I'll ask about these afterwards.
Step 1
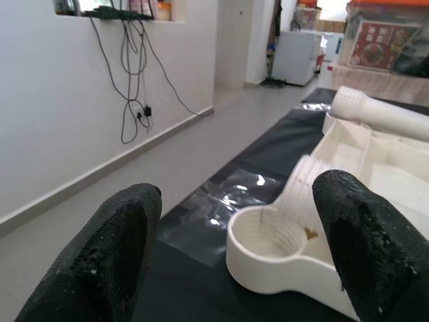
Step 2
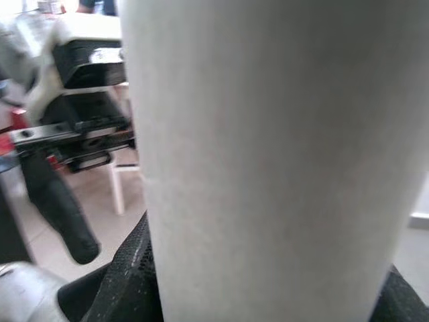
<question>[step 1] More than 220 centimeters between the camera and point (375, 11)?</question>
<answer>No.</answer>
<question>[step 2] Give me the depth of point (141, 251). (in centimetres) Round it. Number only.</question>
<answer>7</answer>
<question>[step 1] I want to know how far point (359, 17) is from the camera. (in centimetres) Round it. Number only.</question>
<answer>114</answer>
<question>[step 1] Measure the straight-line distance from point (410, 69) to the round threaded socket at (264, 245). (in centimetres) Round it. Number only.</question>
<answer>125</answer>
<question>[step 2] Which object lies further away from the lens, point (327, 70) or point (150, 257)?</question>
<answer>point (150, 257)</answer>
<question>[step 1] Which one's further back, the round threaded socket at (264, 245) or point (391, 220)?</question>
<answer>round threaded socket at (264, 245)</answer>
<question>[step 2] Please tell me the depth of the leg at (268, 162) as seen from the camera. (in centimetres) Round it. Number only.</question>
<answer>5</answer>
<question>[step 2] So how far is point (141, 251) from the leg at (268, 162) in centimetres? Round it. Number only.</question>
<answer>4</answer>
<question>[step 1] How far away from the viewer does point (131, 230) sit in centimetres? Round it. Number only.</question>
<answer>7</answer>
